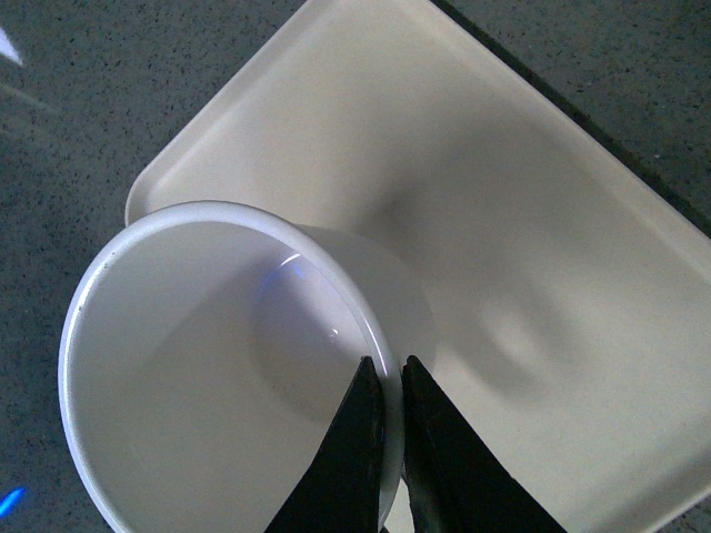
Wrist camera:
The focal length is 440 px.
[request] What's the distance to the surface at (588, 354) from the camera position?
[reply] 18.4 centimeters.
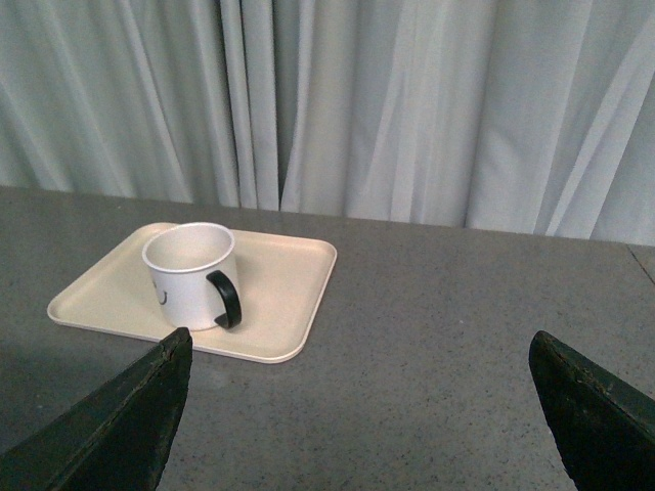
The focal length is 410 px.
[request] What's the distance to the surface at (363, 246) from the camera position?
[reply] 59.1 centimeters.
